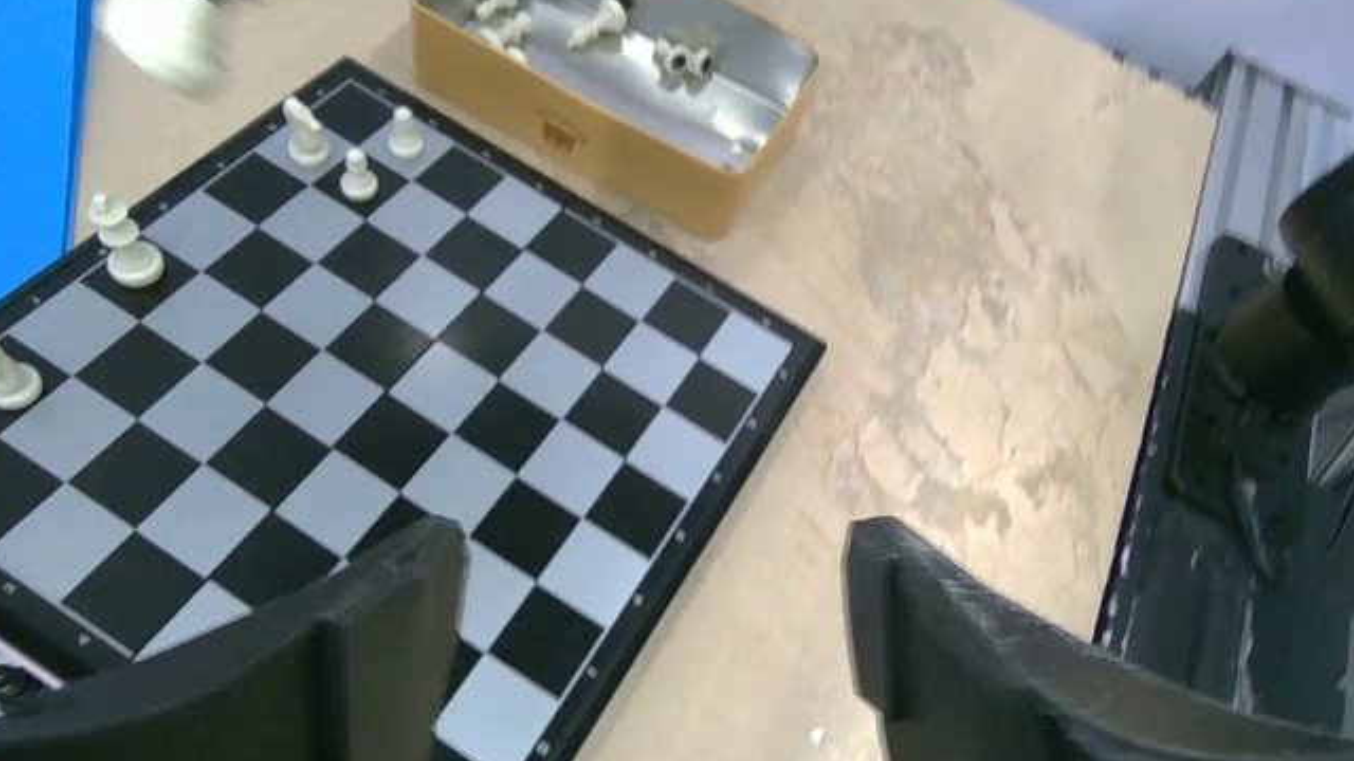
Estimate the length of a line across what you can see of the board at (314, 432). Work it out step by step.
Real size ≈ 28.1 cm
Opposite edges: (49, 269), (645, 635)
Apparent size = √((645 - 49)² + (635 - 269)²) = 699 px
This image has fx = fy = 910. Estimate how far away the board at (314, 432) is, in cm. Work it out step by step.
Depth = focal length × real size / apparent size = 910 × 28.1 / 699 = 36.6 cm
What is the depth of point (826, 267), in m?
0.478
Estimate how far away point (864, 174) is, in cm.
52.1
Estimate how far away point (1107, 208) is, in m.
0.555
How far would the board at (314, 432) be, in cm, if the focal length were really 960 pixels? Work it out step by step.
Depth = focal length × real size / apparent size = 960 × 28.1 / 699 = 38.6 cm
